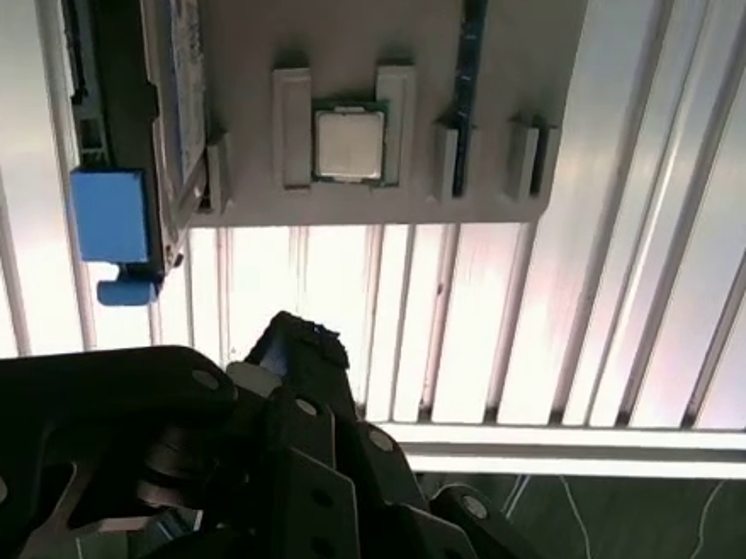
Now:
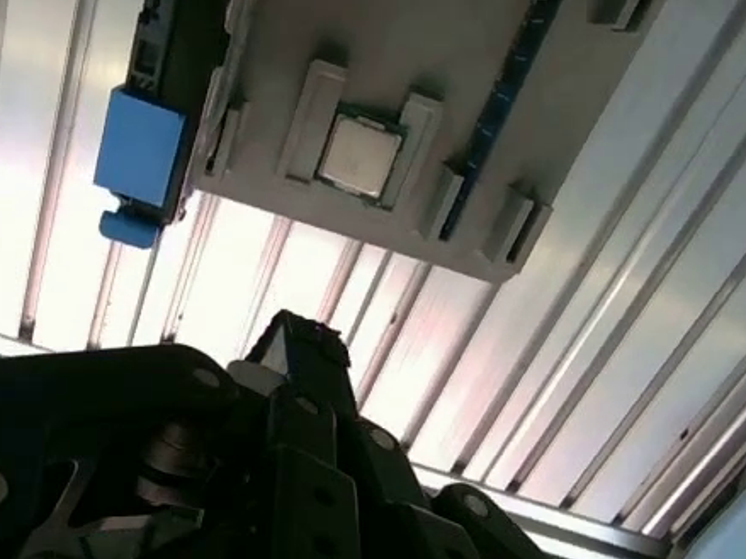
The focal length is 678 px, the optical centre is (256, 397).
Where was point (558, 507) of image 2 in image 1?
[678, 427]
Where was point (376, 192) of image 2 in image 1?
[377, 173]
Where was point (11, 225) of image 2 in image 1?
[55, 314]
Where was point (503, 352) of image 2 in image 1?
[564, 286]
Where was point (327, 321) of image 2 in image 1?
[367, 313]
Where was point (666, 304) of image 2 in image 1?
[728, 182]
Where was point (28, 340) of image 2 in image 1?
hidden
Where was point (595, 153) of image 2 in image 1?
[592, 56]
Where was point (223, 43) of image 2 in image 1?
[154, 94]
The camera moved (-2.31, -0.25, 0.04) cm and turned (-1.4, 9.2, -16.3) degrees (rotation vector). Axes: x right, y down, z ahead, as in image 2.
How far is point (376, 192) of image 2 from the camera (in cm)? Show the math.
In image 1: (377, 173)
Lens distortion: small
With the camera's turn undone = (377, 173) rotated by (1.4, -9.2, 16.3) degrees = (328, 187)
Shift in x = 328 − 376 = -48 px
Pixels from centre = 328 − 256 = 72 px
Depth = (focal length × move right − pixels from centre × move ahead) ÷ shift = (678 × (-2.31) − 72 × 0.04) ÷ (-48) = (-1566.18 − 2.88) ÷ (-48) = -1569.06 ÷ (-48) = 32.7 cm
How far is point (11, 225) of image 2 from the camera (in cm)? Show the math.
In image 1: (55, 314)
Lens distortion: small
With the camera's turn undone = (55, 314) rotated by (1.4, -9.2, 16.3) degrees = (-33, 219)
Shift in x = -33 − 11 = -44 px
Pixels from centre = -33 − 256 = -289 px
Depth = (focal length × move right − pixels from centre × move ahead) ÷ shift = (678 × (-2.31) − (-289) × 0.04) ÷ (-44) = (-1566.18 − (-11.56)) ÷ (-44) = -1554.62 ÷ (-44) = 35.3 cm
